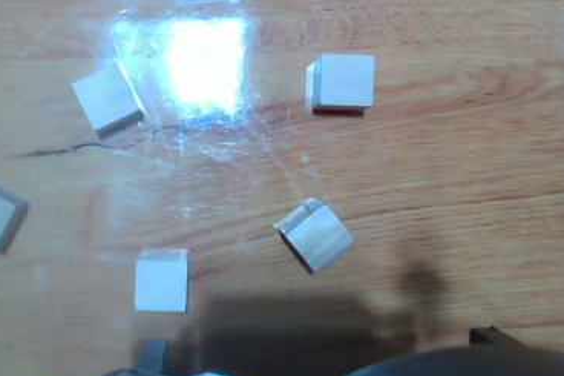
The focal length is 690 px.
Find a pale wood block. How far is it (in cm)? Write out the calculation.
Position in the image: (318, 237)
Opposite edges: (296, 209), (334, 258)
Span in the image = sqrt((334 - 296)^2 + (258 - 209)^2) = 62 px
True span ≈ 3.9 cm
Distance = focal length * true span / span in the image = 690 * 3.9 / 62 = 43.4 cm
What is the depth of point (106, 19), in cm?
42.6
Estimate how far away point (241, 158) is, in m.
0.428
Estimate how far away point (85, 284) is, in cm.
43.0
